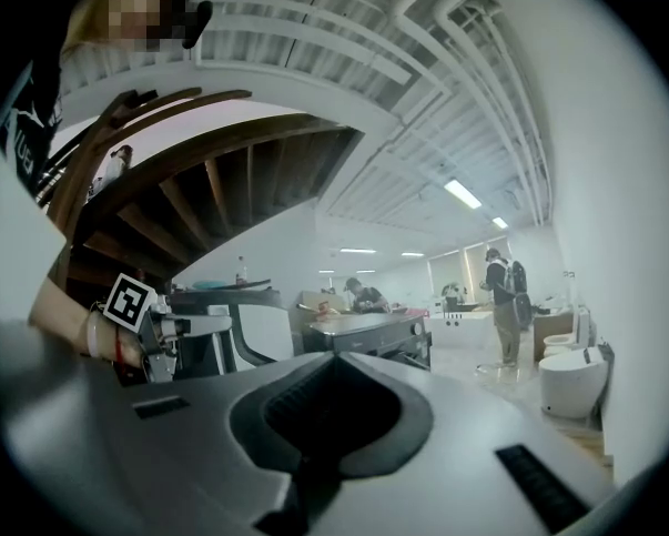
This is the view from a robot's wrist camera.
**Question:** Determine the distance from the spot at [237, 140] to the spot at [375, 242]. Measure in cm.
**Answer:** 434.9 centimeters

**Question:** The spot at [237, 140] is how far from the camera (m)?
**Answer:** 0.752 meters

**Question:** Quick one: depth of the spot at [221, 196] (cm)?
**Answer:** 117.0 centimeters

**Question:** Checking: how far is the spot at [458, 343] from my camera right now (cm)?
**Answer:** 271.2 centimeters

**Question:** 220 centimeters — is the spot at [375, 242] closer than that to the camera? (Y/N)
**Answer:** N

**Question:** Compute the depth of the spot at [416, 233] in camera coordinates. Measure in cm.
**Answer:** 432.2 centimeters

